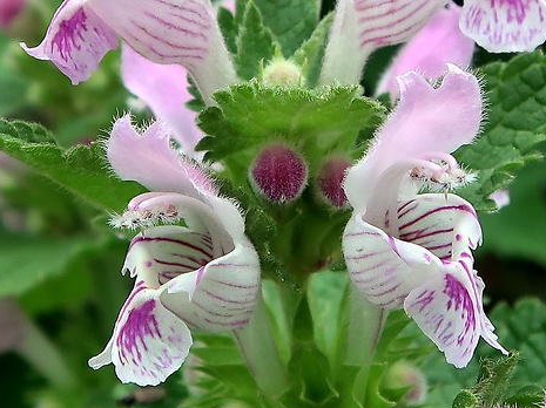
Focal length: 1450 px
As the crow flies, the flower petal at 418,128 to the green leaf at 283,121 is 1cm.
